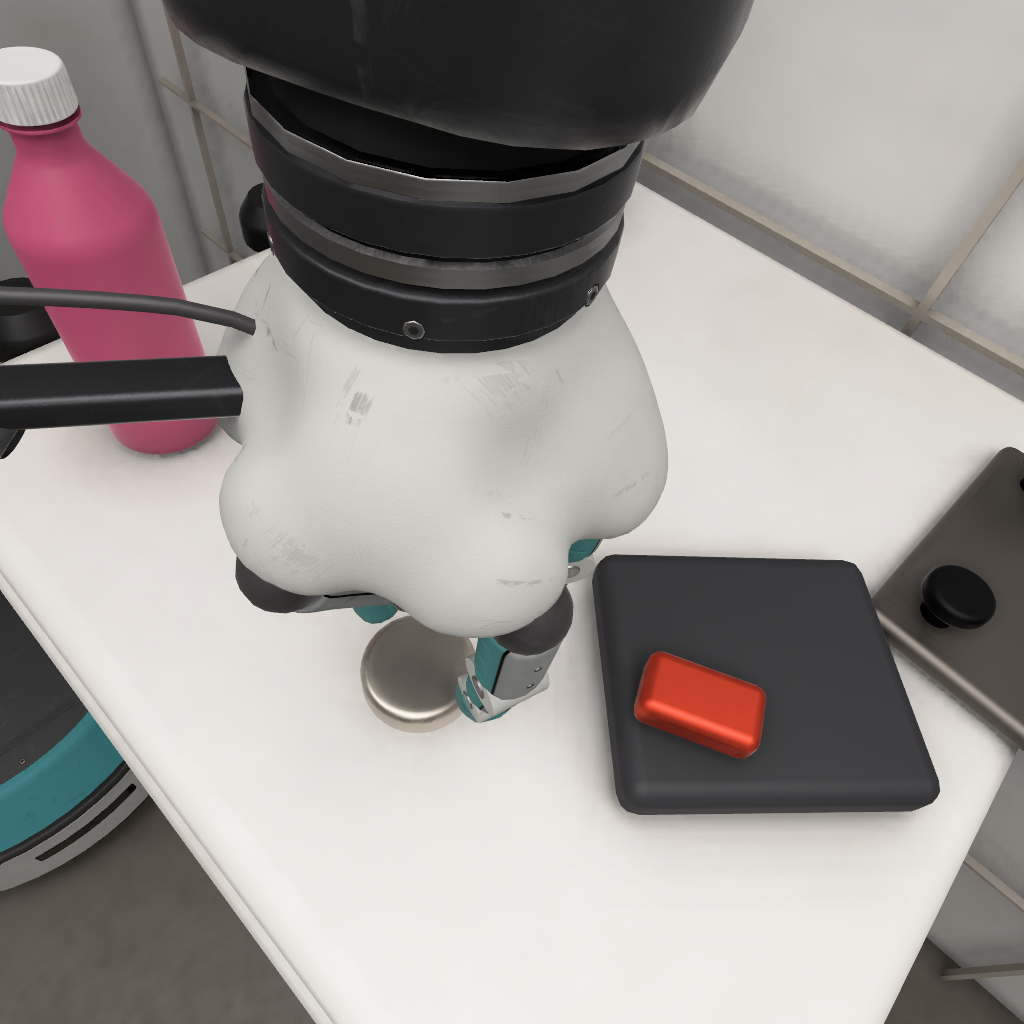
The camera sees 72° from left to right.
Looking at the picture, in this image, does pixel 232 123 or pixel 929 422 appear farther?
pixel 232 123

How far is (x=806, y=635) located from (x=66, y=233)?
0.39 metres

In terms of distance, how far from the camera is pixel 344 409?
11.5 cm

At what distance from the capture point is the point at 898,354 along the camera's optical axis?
0.54 meters

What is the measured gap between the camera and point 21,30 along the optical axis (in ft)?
3.80

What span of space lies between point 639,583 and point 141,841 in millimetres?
1081

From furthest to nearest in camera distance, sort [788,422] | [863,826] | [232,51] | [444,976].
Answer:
[788,422]
[863,826]
[444,976]
[232,51]

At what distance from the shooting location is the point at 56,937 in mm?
1012

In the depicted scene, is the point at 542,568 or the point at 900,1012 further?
the point at 900,1012

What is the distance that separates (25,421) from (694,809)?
289 mm

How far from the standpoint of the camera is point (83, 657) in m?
0.35

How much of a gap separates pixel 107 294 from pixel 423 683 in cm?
19.5

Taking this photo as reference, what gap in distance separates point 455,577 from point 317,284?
0.05 meters

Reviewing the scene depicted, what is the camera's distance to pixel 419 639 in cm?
29.3

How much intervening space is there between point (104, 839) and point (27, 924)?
0.13 m

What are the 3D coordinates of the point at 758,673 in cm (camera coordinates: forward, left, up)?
(34.1, -11.9, -7.8)

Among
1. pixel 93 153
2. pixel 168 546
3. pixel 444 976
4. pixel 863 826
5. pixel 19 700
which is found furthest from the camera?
pixel 19 700

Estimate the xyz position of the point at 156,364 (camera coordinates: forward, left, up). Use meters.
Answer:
(0.140, 0.070, 0.029)

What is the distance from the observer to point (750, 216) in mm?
626

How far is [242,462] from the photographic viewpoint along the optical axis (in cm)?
13.3

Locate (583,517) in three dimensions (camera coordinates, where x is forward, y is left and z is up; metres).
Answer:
(0.142, -0.014, -0.001)

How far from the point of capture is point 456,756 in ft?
1.09

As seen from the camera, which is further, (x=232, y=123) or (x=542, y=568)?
(x=232, y=123)
